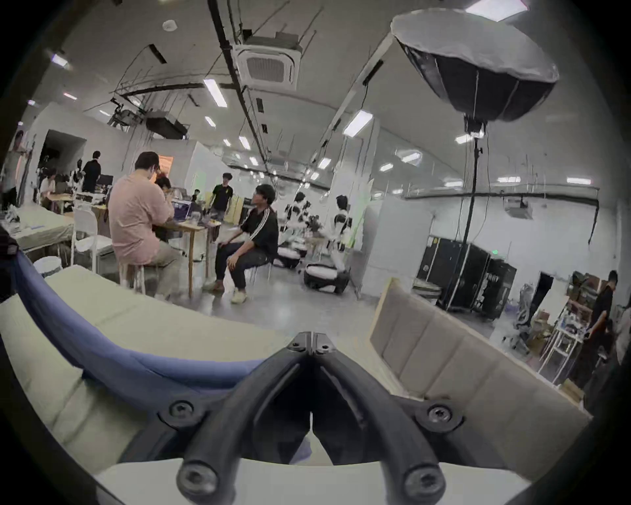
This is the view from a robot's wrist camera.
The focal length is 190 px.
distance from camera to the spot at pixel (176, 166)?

Approx. 4944 millimetres.

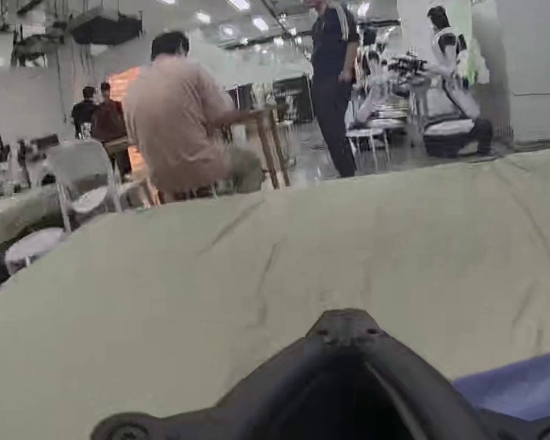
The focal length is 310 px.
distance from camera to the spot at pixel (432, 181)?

Approx. 807 millimetres.

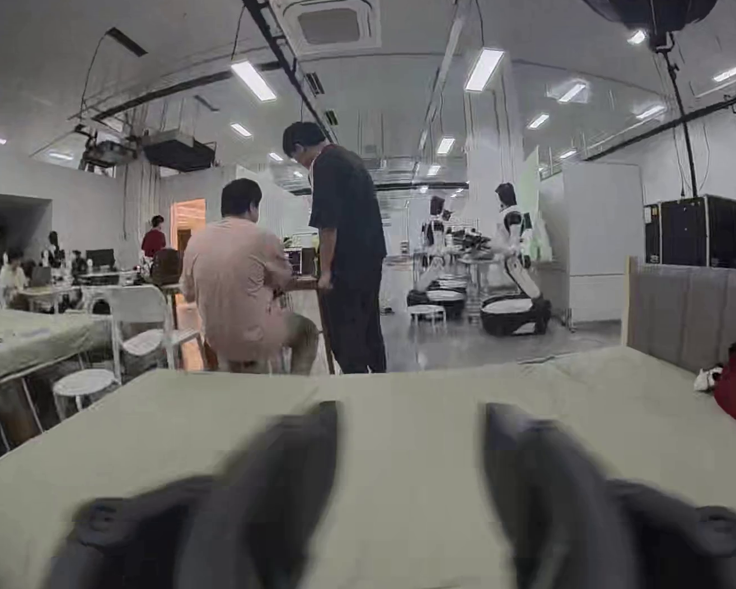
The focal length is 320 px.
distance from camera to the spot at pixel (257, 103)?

Approx. 6498 millimetres.

